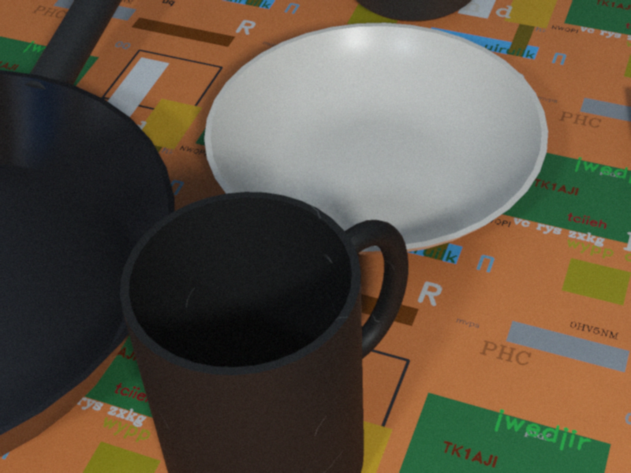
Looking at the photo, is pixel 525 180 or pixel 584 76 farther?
pixel 584 76

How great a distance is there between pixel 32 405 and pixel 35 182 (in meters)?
0.139

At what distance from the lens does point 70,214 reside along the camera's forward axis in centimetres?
53.5

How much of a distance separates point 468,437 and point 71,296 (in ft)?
0.635

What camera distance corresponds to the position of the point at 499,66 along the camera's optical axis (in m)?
0.555

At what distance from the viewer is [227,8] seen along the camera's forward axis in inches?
25.83

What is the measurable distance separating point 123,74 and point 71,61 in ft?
0.204

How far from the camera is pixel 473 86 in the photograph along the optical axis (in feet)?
1.853

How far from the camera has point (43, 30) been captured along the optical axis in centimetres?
64.9

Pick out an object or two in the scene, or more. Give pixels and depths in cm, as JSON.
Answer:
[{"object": "mug", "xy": [254, 312], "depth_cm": 43.4}, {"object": "bowl", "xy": [382, 129], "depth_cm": 56.8}]

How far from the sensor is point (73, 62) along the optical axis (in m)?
0.557

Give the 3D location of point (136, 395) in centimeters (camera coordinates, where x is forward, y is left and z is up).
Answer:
(46.4, 7.8, -6.9)

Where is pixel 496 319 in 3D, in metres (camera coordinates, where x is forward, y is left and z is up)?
(0.484, -0.082, -0.038)

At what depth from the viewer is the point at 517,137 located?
0.534m

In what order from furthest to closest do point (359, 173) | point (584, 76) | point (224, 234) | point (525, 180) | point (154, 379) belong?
point (584, 76), point (359, 173), point (525, 180), point (224, 234), point (154, 379)

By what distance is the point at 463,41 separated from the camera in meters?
0.568

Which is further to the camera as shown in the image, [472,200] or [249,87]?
[249,87]

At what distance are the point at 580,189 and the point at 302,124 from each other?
0.485 ft
